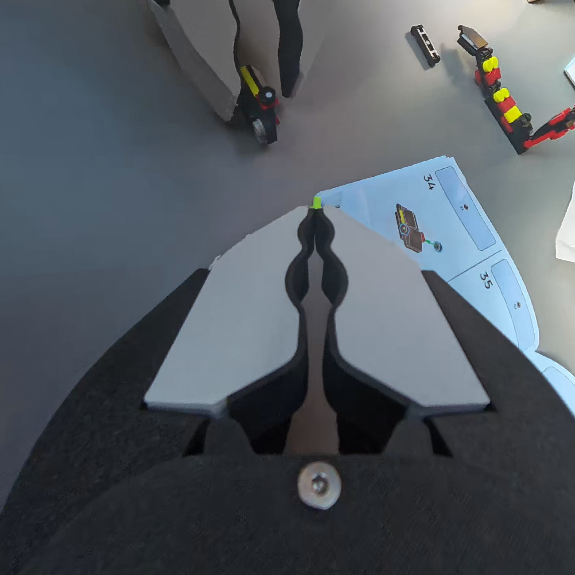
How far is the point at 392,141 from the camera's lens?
0.20 m

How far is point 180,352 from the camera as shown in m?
0.08

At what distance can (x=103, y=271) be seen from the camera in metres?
0.14

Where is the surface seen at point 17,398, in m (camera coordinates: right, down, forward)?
(-0.087, 0.034, 0.132)

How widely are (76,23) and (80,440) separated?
170 millimetres

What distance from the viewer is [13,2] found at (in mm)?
139

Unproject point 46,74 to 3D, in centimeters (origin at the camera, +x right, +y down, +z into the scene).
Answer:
(-9.6, -8.7, 14.1)

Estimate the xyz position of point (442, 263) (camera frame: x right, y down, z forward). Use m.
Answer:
(0.085, -0.015, 0.186)

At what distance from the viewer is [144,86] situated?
0.504ft

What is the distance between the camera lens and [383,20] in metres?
0.21

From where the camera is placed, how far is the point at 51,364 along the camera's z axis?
0.14 m

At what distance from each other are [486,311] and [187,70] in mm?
186

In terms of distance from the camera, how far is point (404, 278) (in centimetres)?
9.0

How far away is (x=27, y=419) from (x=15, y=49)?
13.8 centimetres

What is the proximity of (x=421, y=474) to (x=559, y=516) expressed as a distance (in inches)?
0.79

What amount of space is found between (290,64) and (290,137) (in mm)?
35

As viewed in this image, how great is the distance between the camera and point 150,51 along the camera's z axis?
15.6cm

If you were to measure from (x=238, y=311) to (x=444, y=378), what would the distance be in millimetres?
46
